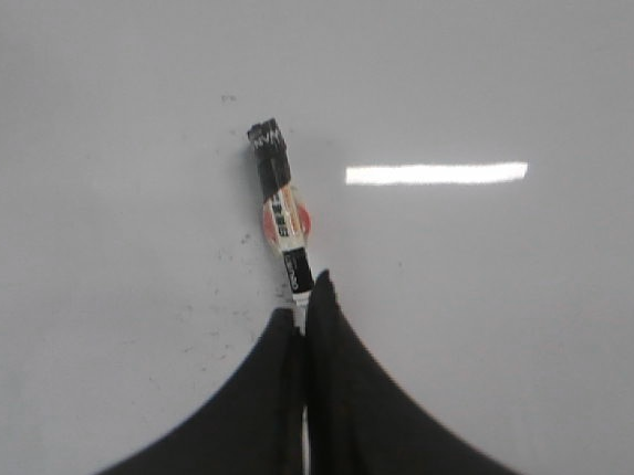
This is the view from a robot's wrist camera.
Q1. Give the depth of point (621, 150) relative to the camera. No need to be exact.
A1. 14 in

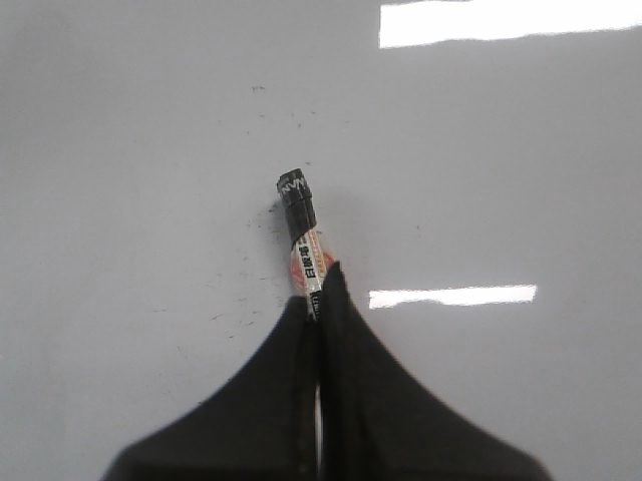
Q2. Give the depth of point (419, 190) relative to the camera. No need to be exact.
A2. 14 in

